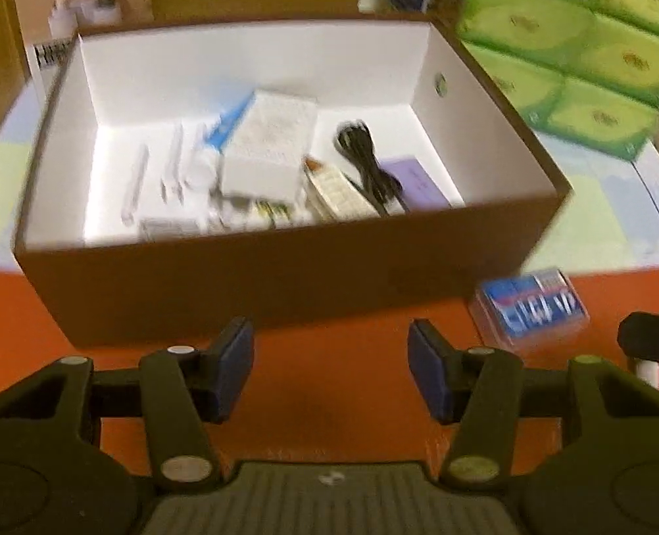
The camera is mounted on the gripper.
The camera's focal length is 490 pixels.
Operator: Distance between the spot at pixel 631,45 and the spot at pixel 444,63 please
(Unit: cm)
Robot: About 20.6 centimetres, straight-line.
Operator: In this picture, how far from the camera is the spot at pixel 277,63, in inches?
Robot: 16.8 inches, roughly.
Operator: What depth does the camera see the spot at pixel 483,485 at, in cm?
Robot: It's about 6.1 centimetres away.
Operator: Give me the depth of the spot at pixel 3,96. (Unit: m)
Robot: Maybe 0.415 metres.
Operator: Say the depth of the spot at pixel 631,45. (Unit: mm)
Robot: Roughly 395 millimetres.
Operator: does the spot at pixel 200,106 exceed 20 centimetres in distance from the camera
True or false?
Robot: True
